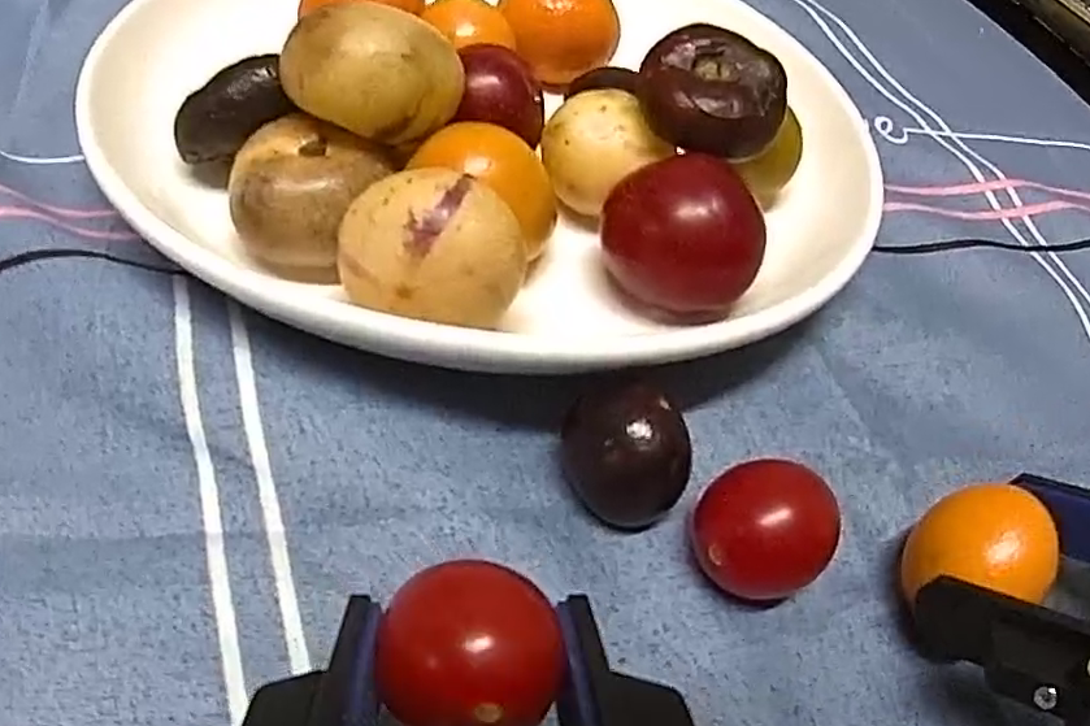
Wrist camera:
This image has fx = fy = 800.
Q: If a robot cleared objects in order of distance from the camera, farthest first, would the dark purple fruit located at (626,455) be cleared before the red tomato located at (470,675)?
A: yes
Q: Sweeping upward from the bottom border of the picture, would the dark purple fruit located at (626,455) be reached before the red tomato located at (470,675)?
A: no
